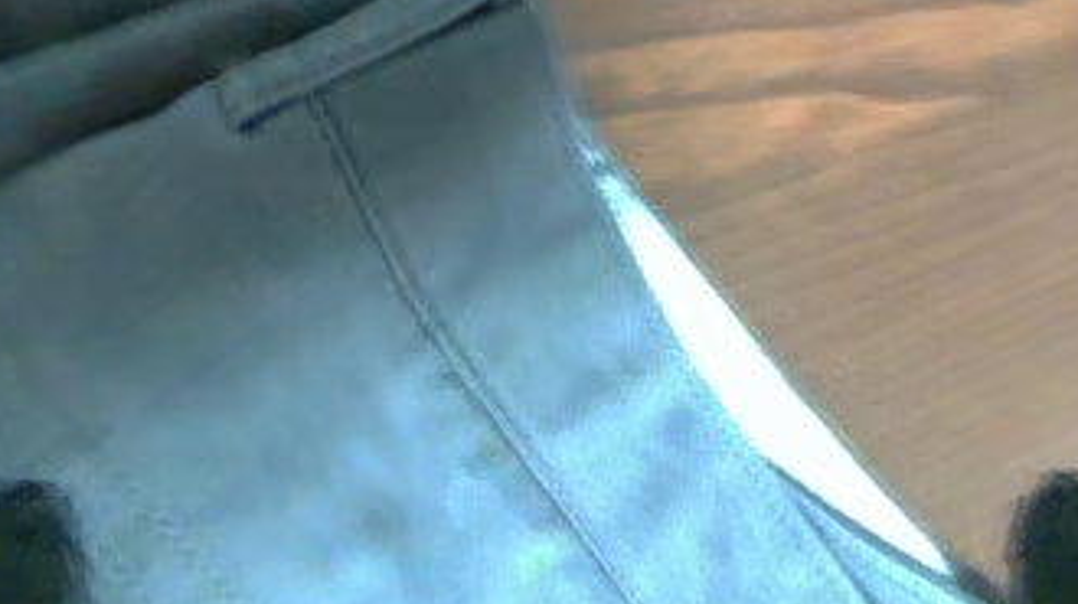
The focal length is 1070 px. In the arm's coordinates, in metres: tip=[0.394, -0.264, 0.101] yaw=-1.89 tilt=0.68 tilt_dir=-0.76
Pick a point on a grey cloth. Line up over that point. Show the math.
Grey cloth: pixel (171, 253)
Going straight down, the gripper lands at: (350, 421)
Offset right in the image ≈ -0.033 m
Offset up in the image ≈ 0.029 m
Image right, in the arm's axes = (cos(yaw), sin(yaw)) = (cos(-1.89), sin(-1.89)) = (-0.314, -0.949)
Image up, in the arm's axes = (-sin(yaw), cos(yaw)) = (0.949, -0.314)
Move = offset right * image right + offset up * image up = -0.033 * (-0.314, -0.949) + 0.029 * (0.949, -0.314) = (0.038, 0.022) m
Target = tip + move = (0.394, -0.264) + (0.038, 0.022) = (0.432, -0.242) m
Length of the move = sqrt(0.038^2 + 0.022^2) = 0.044 m
Already lined up (within 0.02 m)? 0.044 >= 0.02, so no
